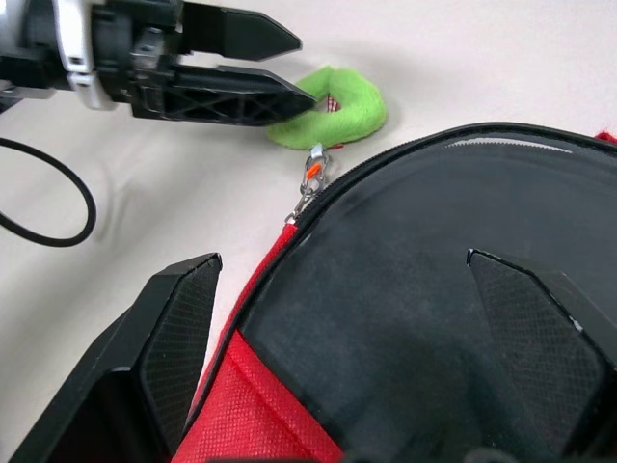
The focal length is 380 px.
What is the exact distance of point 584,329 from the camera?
0.063 m

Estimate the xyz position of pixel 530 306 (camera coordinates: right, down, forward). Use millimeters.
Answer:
(46, 15, 77)

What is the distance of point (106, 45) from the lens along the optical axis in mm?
175

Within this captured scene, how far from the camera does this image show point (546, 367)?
2.82 inches

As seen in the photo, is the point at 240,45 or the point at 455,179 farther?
the point at 240,45

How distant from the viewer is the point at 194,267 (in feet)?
0.285

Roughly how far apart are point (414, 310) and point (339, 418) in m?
0.048

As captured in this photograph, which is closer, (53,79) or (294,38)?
(53,79)

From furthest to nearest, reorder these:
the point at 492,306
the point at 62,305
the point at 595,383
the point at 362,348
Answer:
the point at 62,305
the point at 362,348
the point at 492,306
the point at 595,383

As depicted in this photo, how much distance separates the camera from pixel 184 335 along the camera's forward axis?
77 millimetres

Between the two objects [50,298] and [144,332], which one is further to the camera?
[50,298]

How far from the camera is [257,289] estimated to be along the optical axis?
0.531 ft

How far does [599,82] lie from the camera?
0.208m

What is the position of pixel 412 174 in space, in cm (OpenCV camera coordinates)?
(5.2, -2.7, 18.2)

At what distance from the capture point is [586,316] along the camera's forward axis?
66 mm

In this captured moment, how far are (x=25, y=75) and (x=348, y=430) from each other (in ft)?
0.679

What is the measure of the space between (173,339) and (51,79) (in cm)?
17.3

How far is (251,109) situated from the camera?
0.209 meters

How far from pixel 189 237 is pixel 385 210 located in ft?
0.403

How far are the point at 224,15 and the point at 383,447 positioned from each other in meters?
0.239

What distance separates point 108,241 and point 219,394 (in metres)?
0.158

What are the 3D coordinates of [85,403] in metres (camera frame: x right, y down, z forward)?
(-0.032, 0.025, 0.055)

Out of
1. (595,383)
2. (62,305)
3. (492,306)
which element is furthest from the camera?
(62,305)
